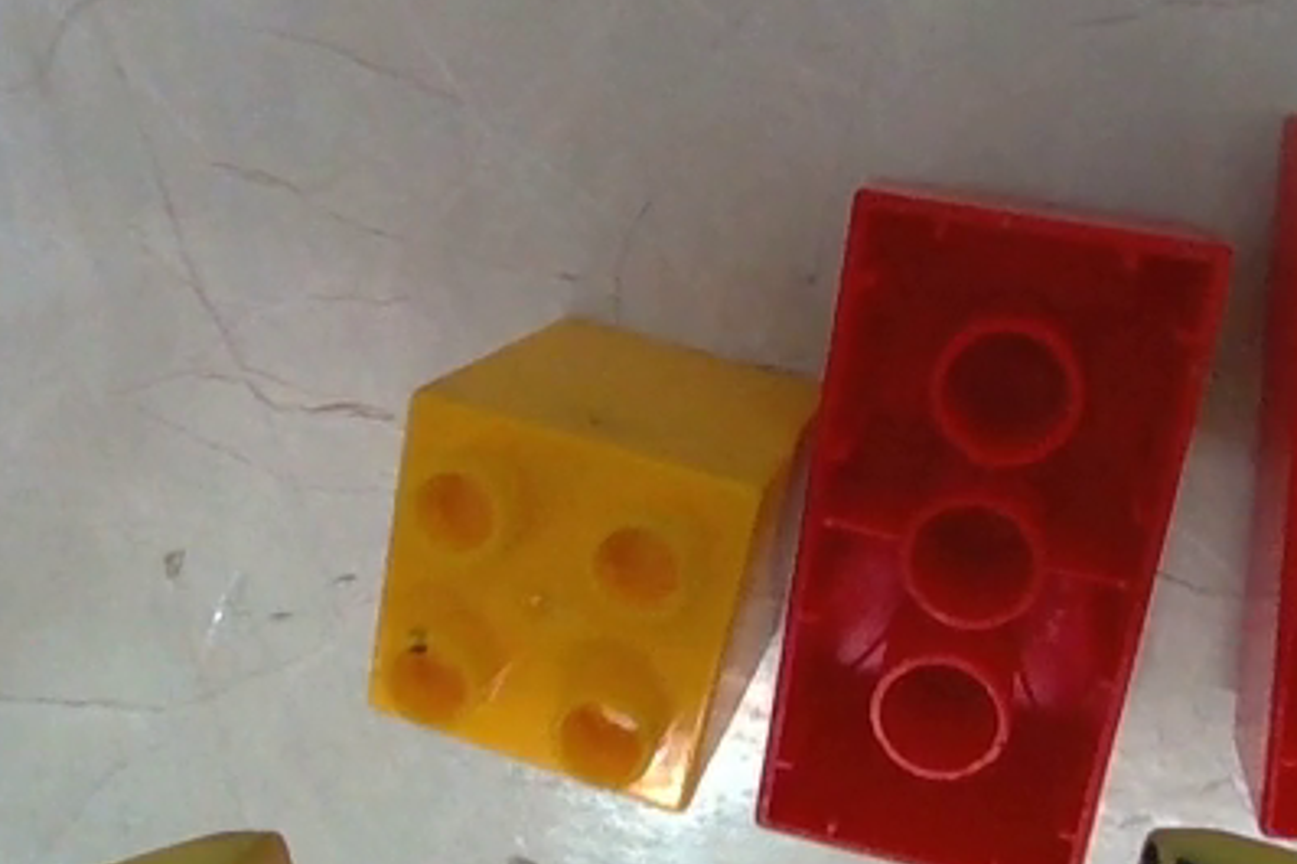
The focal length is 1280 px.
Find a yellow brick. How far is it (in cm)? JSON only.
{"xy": [588, 559], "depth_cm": 10.9}
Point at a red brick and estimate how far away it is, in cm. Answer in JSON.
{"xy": [985, 542], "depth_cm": 12.1}
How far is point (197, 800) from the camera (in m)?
0.177
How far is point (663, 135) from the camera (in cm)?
13.8
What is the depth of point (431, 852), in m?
0.169
